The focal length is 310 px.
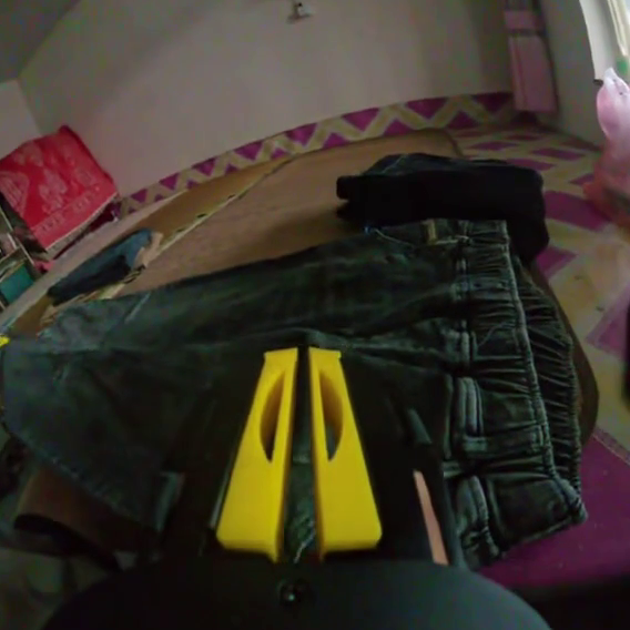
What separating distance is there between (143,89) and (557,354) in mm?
3556

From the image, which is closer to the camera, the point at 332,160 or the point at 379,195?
the point at 379,195

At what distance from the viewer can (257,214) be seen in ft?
3.875

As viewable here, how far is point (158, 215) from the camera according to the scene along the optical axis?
6.956ft

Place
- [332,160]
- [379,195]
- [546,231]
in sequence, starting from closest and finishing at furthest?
1. [546,231]
2. [379,195]
3. [332,160]

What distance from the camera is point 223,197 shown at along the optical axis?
5.659 ft

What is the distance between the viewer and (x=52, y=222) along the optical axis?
2.530 m

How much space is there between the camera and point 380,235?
2.195ft

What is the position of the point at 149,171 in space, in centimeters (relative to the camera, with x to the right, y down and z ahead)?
(-172.9, -156.4, 291.5)

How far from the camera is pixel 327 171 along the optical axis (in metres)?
1.521

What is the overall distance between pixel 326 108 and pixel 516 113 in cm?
144.2

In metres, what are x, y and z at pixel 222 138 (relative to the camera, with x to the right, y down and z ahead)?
(-0.815, -1.615, 2.566)

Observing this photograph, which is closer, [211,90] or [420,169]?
[420,169]

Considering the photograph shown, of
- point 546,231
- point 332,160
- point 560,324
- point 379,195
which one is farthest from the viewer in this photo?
point 332,160

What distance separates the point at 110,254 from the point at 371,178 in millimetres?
1031

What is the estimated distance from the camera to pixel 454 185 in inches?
23.70

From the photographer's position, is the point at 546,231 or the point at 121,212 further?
the point at 121,212

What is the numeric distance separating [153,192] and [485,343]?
361.3 cm

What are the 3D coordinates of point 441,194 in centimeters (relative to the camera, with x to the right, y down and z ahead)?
(26.6, -25.7, 61.7)

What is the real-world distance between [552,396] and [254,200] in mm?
1391

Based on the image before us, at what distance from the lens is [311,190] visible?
1.255m

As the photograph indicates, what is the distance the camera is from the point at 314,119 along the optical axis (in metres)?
2.307

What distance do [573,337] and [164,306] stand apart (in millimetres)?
875
